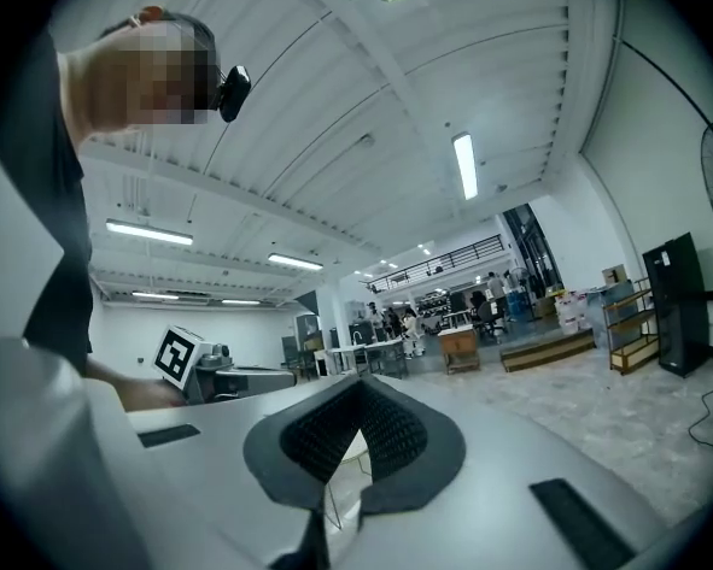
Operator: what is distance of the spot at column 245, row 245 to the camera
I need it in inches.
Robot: 118.6
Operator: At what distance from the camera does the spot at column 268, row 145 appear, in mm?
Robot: 1415
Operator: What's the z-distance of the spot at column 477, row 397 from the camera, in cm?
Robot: 178.7
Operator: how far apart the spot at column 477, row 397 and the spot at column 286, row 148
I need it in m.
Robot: 3.541
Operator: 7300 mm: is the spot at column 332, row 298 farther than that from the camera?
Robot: no
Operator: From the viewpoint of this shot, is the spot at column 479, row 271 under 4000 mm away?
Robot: no
